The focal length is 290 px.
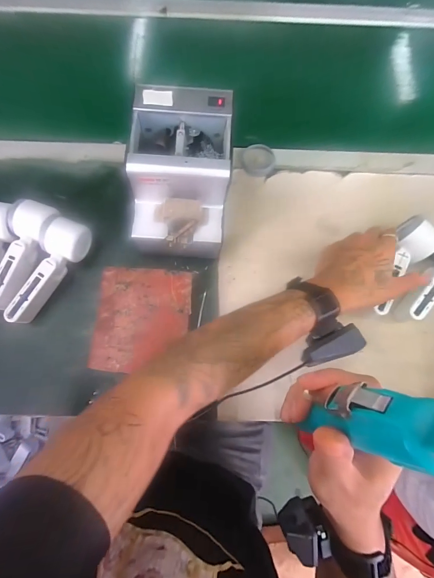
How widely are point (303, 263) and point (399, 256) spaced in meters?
0.130

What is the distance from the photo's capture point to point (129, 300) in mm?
392

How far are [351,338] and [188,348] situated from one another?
19.4cm

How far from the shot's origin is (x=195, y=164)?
1.082ft

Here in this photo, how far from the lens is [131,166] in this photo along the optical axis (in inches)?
12.62

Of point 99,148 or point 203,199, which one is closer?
point 203,199

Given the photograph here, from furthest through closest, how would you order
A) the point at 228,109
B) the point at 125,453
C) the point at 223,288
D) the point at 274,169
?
the point at 274,169, the point at 223,288, the point at 228,109, the point at 125,453

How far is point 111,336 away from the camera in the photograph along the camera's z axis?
1.249 feet

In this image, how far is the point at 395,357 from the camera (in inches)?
17.48

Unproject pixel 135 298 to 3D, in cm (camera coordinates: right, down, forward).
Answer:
(-11.4, 1.3, 39.3)

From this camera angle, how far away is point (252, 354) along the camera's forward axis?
0.300 metres

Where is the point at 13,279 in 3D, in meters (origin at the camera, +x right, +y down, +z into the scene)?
(-0.286, -0.014, 0.382)

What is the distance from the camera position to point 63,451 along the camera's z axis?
0.204m

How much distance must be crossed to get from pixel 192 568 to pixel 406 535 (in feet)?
2.345

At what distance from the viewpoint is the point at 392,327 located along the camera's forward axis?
45.8 centimetres

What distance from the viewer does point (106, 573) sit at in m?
0.214

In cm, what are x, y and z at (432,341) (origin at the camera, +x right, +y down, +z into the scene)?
(31.7, 7.6, 45.4)

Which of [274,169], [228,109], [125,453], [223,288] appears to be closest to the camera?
[125,453]

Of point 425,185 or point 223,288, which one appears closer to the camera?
point 223,288

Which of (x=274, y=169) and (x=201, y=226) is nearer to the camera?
(x=201, y=226)

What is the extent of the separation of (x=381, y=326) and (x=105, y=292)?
1.348 ft

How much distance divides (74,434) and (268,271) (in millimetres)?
348

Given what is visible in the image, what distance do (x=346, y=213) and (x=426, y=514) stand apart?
540 mm
